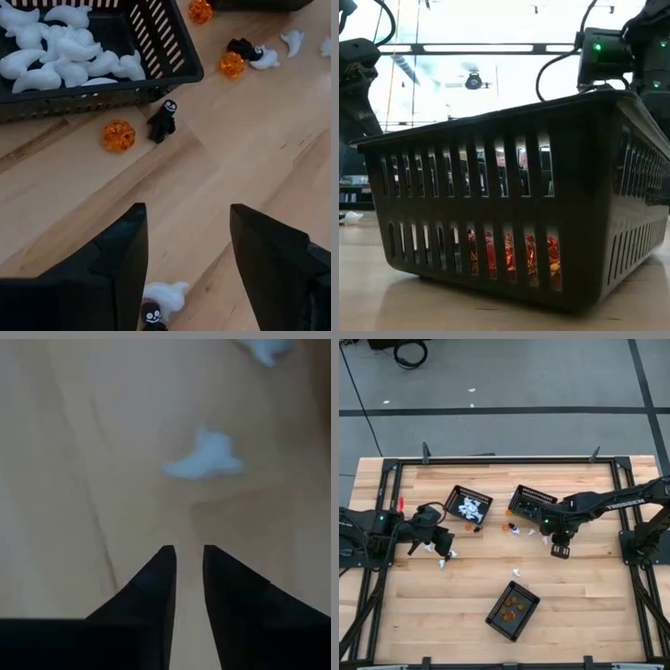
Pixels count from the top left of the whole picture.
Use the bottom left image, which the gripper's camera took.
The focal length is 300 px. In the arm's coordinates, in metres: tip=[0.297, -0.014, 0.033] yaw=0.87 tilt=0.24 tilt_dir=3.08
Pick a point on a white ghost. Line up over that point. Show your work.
White ghost: pixel (204, 456)
Where the gripper would land: (192, 530)
Error right in the image ≈ 0.004 m
Error up in the image ≈ 0.035 m
Image right, in the arm's axes = (cos(yaw), sin(yaw)) = (cos(0.87), sin(0.87)) = (0.645, 0.764)
Image up, in the arm's axes = (-sin(yaw), cos(yaw)) = (-0.764, 0.645)
Move = error right · image right + error up · image up = 0.004 · (0.645, 0.764) + 0.035 · (-0.764, 0.645) = (-0.024, 0.026) m
Target = tip + move = (0.297, -0.014) + (-0.024, 0.026) = (0.273, 0.012) m
Distance to move = √((-0.024)² + 0.026²) = 0.035 m
Lined up to begin with (within 0.02 m)? 0.035 ≥ 0.02, so no
